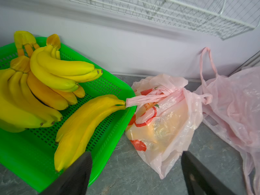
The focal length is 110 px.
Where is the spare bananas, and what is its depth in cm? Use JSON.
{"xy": [86, 126], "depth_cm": 27.3}
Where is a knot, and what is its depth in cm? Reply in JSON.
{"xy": [179, 91], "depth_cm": 28.9}
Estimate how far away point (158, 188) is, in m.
0.295
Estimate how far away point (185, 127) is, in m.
0.258
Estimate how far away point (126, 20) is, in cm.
34.4
